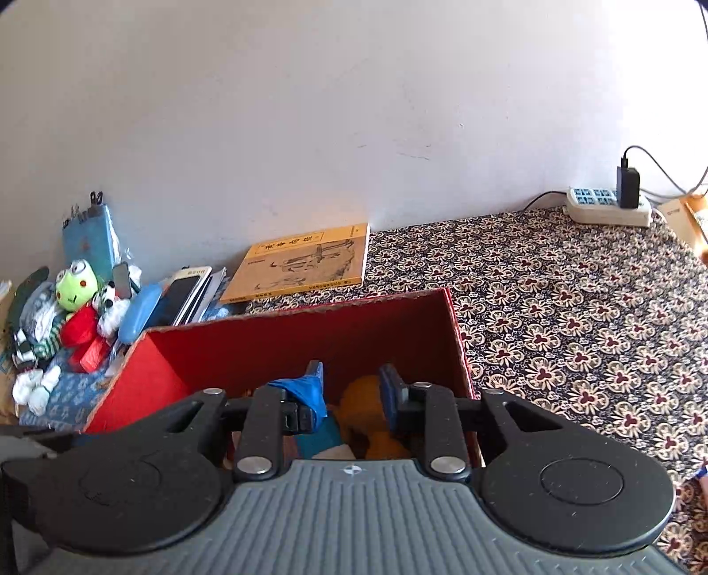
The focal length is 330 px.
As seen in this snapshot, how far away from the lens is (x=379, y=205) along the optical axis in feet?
1.95

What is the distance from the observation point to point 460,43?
403 millimetres

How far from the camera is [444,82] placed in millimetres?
450

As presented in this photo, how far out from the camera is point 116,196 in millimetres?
620

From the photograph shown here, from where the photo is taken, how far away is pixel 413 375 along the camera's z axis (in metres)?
0.28

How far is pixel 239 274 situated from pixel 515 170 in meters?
0.54

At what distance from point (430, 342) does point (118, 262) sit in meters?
0.74

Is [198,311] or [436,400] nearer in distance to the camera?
[436,400]

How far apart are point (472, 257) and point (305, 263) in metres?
0.27

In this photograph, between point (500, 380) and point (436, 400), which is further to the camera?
point (500, 380)

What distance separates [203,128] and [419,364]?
0.57 metres

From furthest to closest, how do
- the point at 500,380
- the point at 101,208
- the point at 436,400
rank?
the point at 101,208 → the point at 500,380 → the point at 436,400

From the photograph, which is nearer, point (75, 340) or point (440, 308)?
point (440, 308)

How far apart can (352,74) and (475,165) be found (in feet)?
0.86

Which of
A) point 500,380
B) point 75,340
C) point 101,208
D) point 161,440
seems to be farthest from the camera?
point 101,208

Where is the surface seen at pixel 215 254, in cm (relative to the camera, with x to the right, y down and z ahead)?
(-31.0, -7.4, 68.9)

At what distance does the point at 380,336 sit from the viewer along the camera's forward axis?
0.26m

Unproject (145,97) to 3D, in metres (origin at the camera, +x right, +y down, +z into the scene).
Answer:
(-0.428, -0.391, 0.490)

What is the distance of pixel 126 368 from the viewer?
24.5 centimetres

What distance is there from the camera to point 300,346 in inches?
10.59

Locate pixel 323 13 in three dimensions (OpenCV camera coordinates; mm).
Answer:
(-51, -449, 400)

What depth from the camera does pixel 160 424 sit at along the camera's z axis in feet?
0.21

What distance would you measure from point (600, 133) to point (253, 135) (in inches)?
25.55
